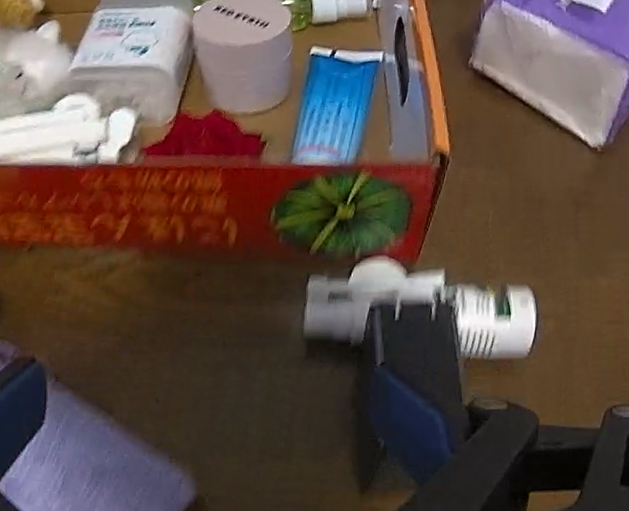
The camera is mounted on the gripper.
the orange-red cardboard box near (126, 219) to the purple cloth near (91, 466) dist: 0.11 m.
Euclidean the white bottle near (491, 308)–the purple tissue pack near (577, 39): 0.16 m.
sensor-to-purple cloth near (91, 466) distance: 0.21 m.
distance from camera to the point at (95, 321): 0.27 m.
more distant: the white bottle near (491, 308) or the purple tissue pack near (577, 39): The purple tissue pack.
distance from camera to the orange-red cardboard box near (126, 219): 0.27 m.
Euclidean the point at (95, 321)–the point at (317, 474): 0.12 m.
